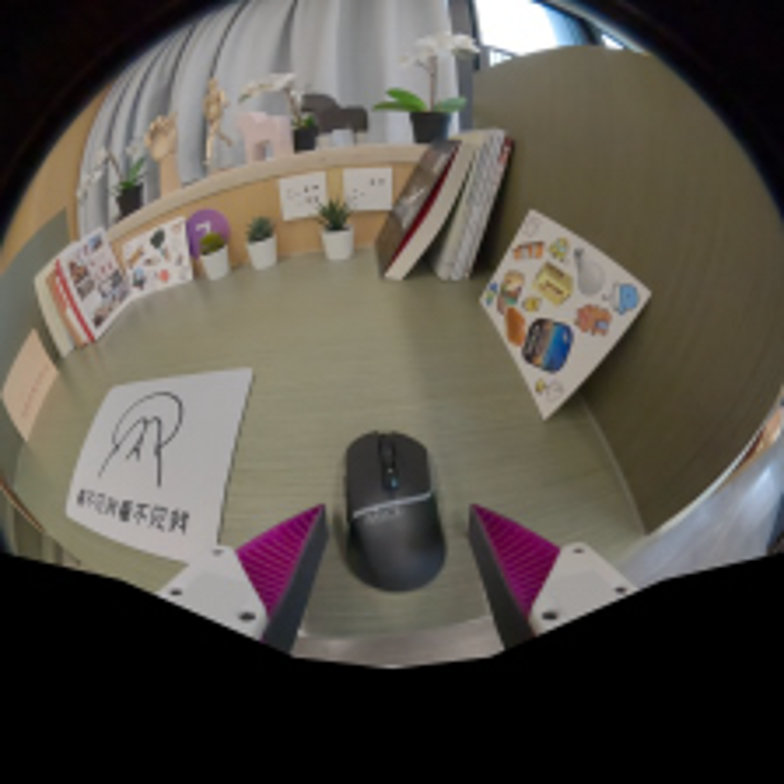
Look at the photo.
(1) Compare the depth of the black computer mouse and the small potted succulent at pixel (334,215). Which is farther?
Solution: the small potted succulent
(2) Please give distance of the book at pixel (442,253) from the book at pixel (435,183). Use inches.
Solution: 4.3 inches
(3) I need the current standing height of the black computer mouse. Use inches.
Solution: 1.6 inches
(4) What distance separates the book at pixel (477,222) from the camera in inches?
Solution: 14.6 inches
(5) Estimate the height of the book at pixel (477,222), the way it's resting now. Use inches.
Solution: 8.8 inches
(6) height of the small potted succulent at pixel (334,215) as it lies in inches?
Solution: 4.1 inches
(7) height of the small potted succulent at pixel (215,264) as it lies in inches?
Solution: 3.2 inches
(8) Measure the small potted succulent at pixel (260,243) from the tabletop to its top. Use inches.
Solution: 3.5 inches
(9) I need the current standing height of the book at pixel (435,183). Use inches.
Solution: 8.0 inches
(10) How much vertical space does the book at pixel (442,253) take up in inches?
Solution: 8.9 inches
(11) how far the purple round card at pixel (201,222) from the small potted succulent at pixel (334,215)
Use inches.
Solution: 11.2 inches
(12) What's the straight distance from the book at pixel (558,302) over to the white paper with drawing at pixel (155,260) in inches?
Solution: 29.1 inches
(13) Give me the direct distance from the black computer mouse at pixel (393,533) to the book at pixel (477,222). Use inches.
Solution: 15.7 inches
